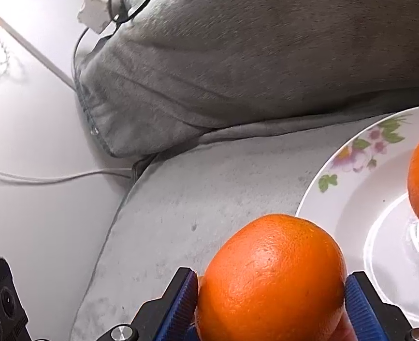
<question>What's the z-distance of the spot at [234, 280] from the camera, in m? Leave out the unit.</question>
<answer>0.104</answer>
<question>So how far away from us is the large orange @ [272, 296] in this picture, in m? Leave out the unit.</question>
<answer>0.096</answer>
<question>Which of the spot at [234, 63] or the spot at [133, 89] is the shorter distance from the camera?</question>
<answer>spot at [234, 63]</answer>
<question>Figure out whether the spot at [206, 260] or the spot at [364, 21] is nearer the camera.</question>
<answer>spot at [364, 21]</answer>
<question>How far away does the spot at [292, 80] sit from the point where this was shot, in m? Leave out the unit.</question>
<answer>0.238</answer>
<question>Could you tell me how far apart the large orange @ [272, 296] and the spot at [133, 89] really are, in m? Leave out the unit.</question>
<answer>0.351</answer>
